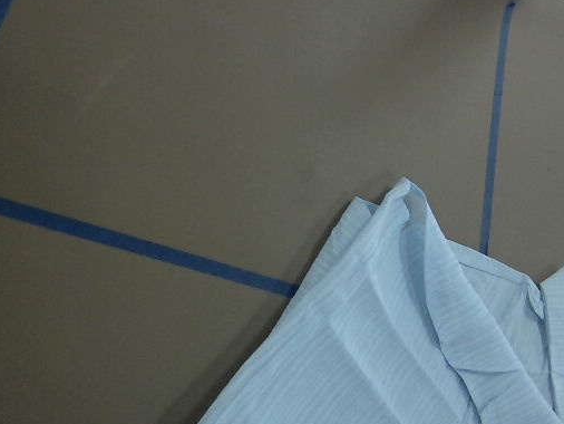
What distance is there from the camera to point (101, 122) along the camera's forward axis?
32.5 centimetres

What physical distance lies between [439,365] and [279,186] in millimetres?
183

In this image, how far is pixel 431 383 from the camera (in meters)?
0.385

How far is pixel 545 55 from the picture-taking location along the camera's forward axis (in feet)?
1.748

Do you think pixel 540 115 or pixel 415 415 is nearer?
pixel 415 415

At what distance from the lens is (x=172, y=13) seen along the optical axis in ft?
1.190

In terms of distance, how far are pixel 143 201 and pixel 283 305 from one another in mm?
115

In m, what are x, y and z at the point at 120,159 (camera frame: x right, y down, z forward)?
(-0.101, -0.033, 0.326)

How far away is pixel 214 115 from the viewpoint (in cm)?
36.0

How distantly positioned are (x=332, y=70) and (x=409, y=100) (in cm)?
7.5

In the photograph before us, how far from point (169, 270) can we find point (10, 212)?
0.096 meters

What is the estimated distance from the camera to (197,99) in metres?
0.357

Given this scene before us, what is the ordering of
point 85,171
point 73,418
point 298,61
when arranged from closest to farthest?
point 73,418 < point 85,171 < point 298,61

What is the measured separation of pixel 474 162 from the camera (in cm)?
45.6

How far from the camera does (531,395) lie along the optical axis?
420 mm

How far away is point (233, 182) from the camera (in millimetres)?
355

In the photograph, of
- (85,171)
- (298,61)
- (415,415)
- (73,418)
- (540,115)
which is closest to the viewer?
(73,418)

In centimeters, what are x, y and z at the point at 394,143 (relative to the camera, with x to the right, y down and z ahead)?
(9.0, -5.5, 42.1)

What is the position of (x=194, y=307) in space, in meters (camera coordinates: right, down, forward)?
(-0.055, 0.060, 0.325)

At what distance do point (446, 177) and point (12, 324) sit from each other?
33.7 centimetres

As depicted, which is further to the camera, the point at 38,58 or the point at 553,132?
the point at 553,132

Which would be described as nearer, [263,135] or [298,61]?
[263,135]
